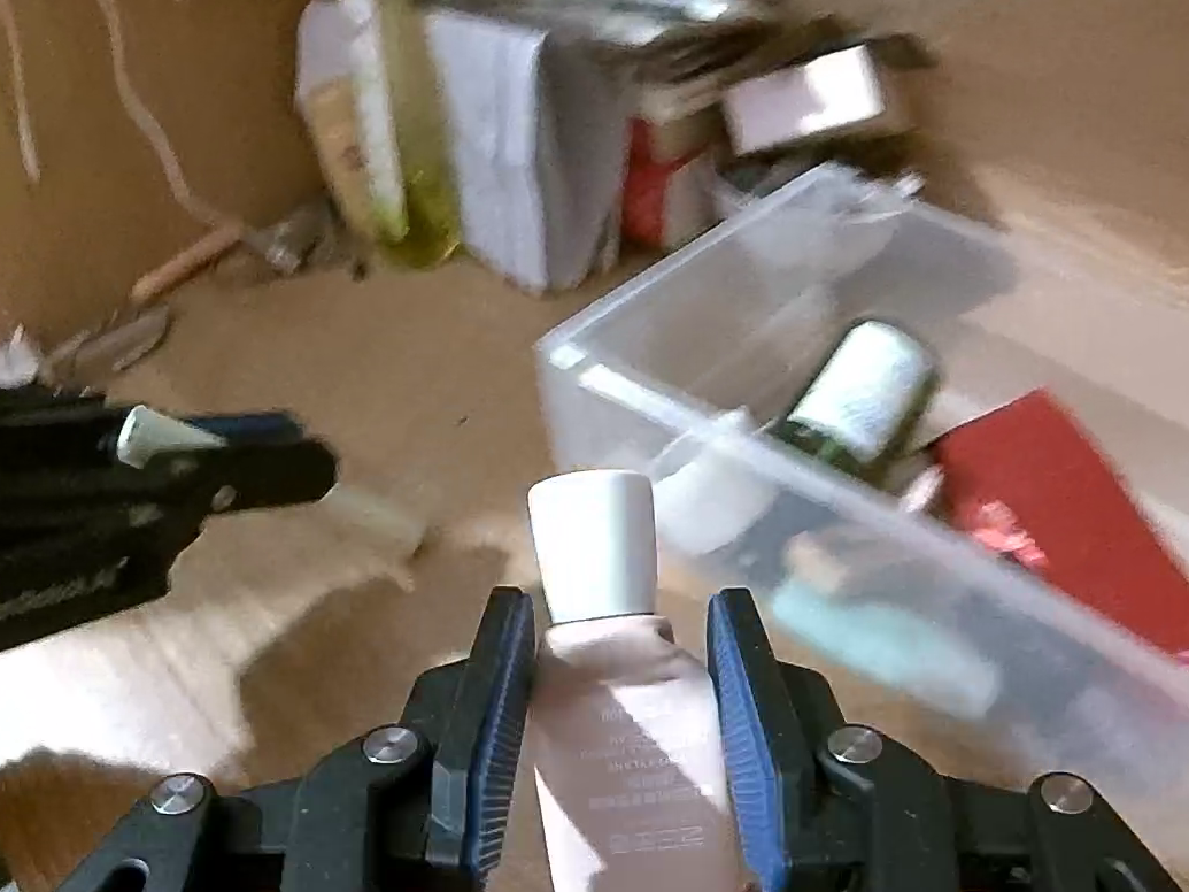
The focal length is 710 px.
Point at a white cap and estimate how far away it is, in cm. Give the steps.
Location: (591, 522)
Edge pixels: (587, 471), (604, 617)
Size in pixels = sqrt((604 - 587)^2 + (617 - 471)^2) = 147 px
Physical size ≈ 2.6 cm
Distance = focal length * physical size / size in pixels = 710 * 2.6 / 147 = 12.6 cm
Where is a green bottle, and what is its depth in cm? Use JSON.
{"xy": [871, 392], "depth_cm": 20.6}
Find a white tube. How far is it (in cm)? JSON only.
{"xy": [623, 708], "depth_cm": 10.5}
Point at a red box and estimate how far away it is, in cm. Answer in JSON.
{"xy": [1031, 490], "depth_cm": 20.2}
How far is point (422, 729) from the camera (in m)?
0.084
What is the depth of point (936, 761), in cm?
16.9
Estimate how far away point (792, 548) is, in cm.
17.1
